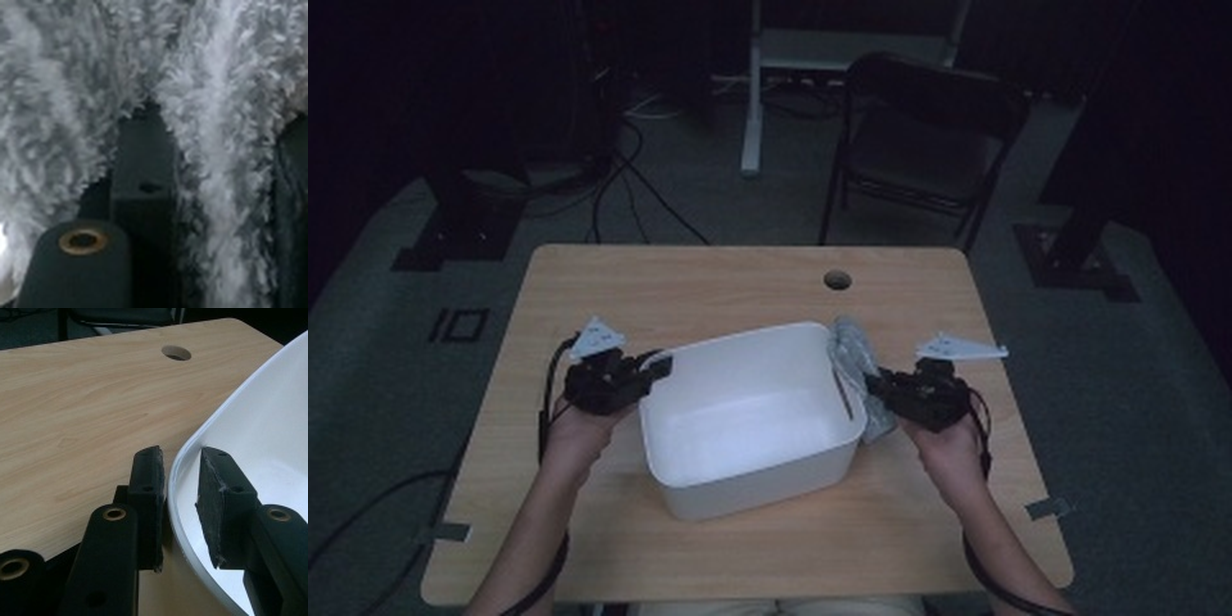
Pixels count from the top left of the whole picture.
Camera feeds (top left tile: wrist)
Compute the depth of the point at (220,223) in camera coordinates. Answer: 84 mm
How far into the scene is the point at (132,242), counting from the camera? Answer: 76 mm
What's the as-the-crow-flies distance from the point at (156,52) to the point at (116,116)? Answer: 12 mm
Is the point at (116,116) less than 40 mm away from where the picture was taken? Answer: no
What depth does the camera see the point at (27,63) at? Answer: 91 mm
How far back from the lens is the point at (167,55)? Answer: 94 mm
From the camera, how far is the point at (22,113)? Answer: 90 mm
